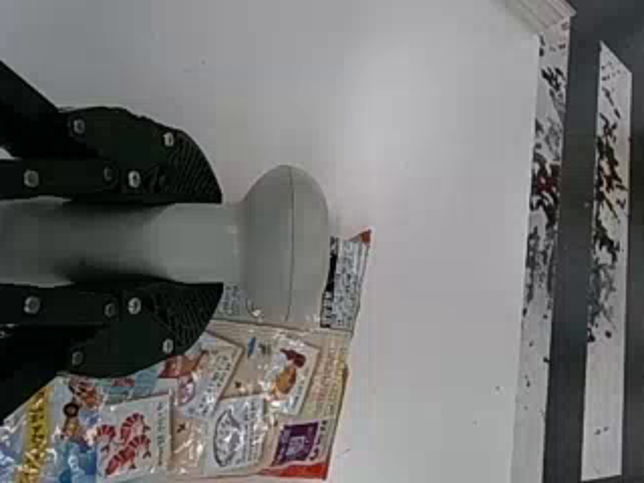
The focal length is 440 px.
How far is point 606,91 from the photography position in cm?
226.1

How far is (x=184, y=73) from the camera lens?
28.3 cm

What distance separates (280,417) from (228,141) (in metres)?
0.18

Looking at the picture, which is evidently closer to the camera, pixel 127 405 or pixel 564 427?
pixel 127 405

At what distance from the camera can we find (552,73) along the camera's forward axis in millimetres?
1961

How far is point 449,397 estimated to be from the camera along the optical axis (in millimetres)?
390

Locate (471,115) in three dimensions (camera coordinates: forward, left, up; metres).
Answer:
(0.437, -0.154, 0.130)

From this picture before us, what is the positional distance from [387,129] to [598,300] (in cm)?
216.5

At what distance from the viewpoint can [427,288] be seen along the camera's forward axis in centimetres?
38.6

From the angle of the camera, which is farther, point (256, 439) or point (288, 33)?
point (288, 33)

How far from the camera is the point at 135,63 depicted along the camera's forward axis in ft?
0.88

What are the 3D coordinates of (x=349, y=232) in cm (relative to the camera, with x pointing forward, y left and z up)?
(34.3, -2.2, 0.7)

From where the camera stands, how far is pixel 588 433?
190.6 centimetres

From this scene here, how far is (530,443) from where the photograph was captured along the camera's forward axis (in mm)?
1661

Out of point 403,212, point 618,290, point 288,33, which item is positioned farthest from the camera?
point 618,290

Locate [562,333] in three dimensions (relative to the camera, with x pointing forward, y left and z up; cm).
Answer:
(184.6, -106.5, -40.6)

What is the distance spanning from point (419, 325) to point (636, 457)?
2.60 meters

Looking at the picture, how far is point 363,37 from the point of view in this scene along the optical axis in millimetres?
366

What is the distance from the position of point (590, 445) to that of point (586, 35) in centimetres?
206.6

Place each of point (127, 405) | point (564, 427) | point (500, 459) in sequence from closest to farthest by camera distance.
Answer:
point (127, 405) < point (500, 459) < point (564, 427)

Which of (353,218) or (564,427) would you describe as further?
(564,427)

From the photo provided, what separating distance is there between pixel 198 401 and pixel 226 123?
6.88 inches

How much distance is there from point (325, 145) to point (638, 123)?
2.94 m
